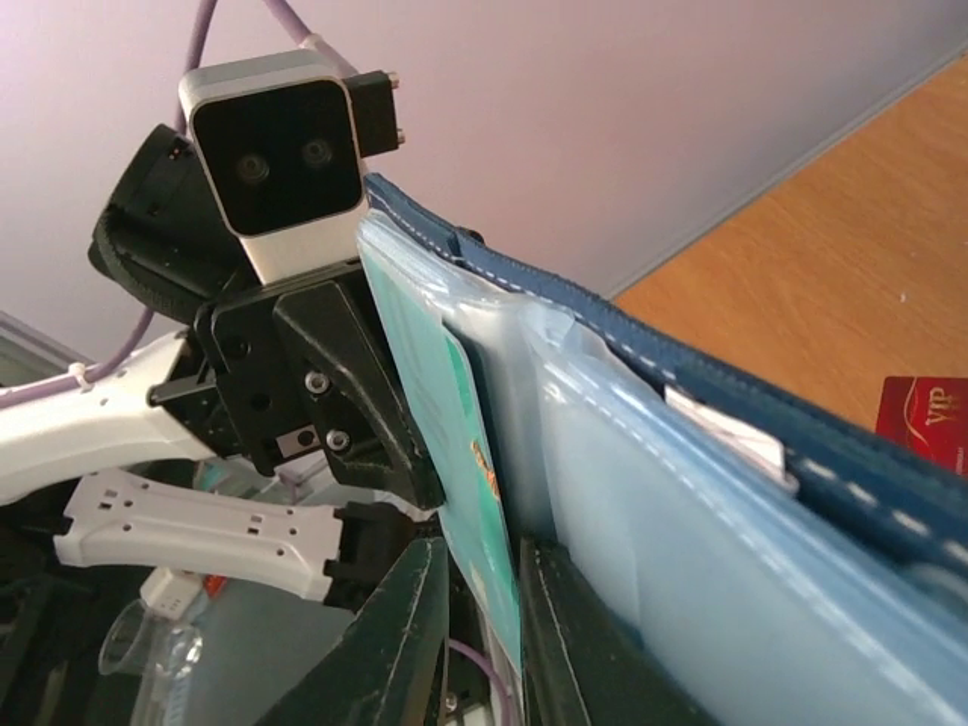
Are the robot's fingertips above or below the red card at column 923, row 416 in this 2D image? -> In the 2D image, the robot's fingertips are below the red card at column 923, row 416.
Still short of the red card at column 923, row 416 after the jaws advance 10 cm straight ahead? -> yes
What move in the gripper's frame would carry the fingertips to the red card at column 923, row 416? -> It's 30.0 cm to the right, 13.9 cm down and 27.7 cm forward.
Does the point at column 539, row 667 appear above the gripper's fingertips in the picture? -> No.
